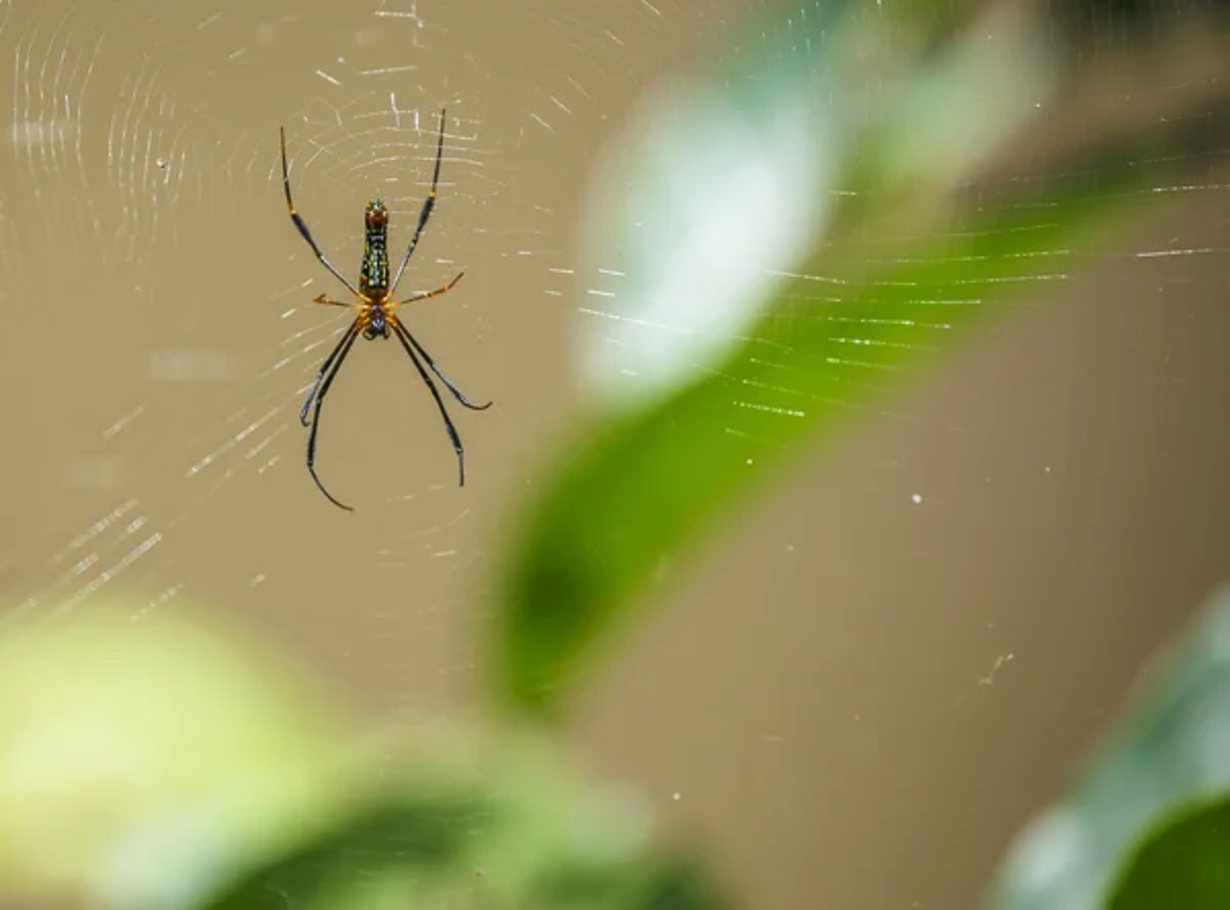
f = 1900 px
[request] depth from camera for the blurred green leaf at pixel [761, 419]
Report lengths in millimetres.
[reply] 460 mm
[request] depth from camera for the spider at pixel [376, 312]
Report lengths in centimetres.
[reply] 61.5 cm
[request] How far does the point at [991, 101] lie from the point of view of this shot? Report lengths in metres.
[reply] 0.470 m
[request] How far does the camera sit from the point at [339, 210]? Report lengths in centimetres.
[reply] 57.7 cm
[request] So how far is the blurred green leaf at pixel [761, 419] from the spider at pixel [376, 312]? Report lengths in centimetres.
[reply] 19.5 cm
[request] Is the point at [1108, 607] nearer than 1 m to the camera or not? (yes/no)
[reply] yes
